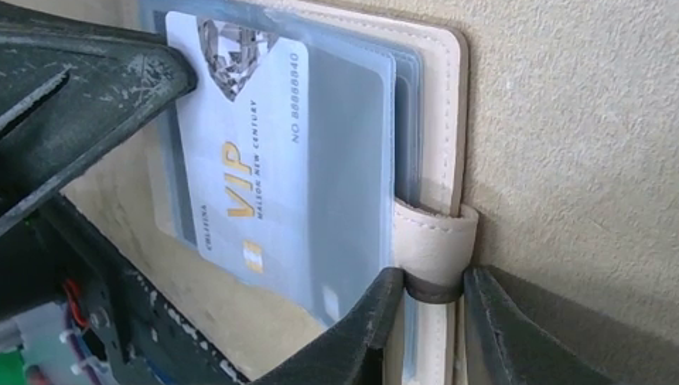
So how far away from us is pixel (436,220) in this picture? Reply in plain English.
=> 0.138 m from the camera.
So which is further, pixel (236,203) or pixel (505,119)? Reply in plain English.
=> It's pixel (236,203).
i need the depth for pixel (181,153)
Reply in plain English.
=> Estimated at 0.237 m.
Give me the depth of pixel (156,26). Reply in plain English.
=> About 0.234 m.
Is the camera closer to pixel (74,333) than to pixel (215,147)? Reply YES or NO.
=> NO
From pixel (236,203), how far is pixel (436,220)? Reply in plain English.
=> ~0.086 m
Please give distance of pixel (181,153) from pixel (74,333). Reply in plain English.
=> 0.342 m
